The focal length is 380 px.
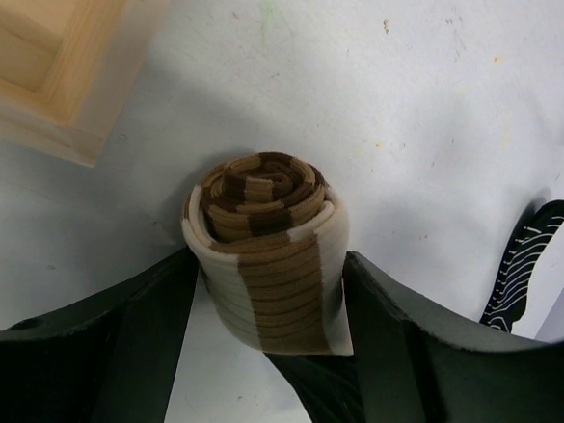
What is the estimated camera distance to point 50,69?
0.098 m

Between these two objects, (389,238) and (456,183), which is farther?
(456,183)

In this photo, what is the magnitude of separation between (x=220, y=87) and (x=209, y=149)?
0.023 metres

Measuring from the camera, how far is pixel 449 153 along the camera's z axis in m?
0.239

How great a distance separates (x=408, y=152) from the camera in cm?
21.3

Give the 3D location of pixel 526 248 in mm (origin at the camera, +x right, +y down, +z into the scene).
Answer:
(241, 36, 368)

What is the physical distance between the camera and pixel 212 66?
0.129m

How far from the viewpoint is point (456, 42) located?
20.3 centimetres

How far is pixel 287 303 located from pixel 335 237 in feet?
0.090

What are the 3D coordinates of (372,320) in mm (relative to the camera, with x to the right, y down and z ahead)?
(24, 29, 100)

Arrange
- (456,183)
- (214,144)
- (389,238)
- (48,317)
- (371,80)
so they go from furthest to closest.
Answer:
(456,183), (389,238), (371,80), (214,144), (48,317)

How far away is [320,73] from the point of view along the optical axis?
15.7cm

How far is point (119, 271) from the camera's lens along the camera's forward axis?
0.136m

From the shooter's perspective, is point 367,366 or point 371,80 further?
point 371,80

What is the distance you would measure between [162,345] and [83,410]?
4.1 centimetres

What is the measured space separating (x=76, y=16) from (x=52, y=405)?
0.290ft

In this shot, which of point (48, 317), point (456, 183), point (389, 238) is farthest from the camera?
point (456, 183)

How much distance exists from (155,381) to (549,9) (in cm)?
31.3

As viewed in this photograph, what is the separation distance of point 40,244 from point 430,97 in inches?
7.69

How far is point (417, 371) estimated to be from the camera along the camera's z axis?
0.067m

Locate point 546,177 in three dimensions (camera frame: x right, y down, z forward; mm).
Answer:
(252, -32, 356)

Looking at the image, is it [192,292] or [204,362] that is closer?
[192,292]

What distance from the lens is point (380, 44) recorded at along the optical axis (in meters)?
0.171
